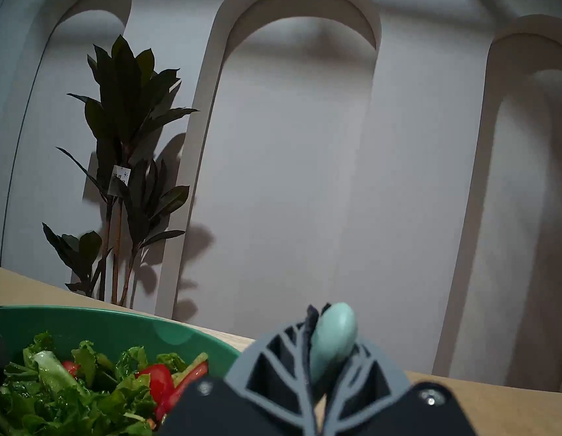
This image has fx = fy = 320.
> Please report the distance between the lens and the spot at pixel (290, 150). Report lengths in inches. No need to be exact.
About 64 in from the camera.
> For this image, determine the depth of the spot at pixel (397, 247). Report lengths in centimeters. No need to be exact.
It's about 132 cm away.
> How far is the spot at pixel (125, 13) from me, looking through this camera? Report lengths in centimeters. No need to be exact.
That's 183 cm.
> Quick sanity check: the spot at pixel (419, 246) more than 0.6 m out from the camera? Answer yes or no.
yes
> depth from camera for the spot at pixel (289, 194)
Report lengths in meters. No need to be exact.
That's 1.61 m.
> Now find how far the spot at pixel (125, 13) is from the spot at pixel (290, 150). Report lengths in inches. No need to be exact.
Around 53 in.
